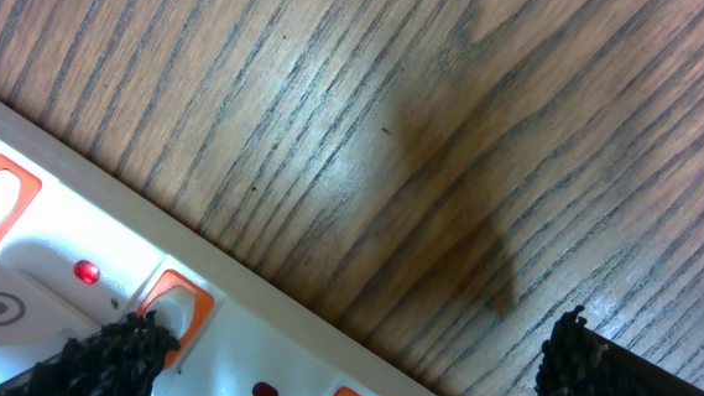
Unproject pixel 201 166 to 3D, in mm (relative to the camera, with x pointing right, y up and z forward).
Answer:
(-45, 9, 119)

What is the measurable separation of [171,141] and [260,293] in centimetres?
5.2

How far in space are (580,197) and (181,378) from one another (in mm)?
114

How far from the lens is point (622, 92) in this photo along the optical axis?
9.9cm

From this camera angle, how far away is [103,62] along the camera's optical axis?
0.384ft

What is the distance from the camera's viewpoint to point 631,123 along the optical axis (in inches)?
3.95

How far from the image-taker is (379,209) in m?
0.114

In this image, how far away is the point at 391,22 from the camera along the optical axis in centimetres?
10.4

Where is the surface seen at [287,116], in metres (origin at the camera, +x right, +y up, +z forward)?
(-0.018, 0.023, 0.113)

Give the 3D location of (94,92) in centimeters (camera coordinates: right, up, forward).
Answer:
(-7.7, 3.2, 11.9)

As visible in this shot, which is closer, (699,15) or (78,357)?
(78,357)

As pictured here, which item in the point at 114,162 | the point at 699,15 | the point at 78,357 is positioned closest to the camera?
the point at 78,357

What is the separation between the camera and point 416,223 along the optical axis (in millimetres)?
113

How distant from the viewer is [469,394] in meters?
0.120

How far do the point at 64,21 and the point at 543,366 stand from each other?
163 mm

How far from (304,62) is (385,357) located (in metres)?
0.089

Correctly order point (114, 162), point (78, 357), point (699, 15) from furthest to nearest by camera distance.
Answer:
point (114, 162)
point (699, 15)
point (78, 357)

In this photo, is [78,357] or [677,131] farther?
[677,131]

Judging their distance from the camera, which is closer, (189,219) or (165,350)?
(165,350)

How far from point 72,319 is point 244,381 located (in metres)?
0.042

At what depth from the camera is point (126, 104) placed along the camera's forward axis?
0.119 metres

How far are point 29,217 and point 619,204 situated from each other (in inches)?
6.05

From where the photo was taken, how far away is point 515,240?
11.0cm
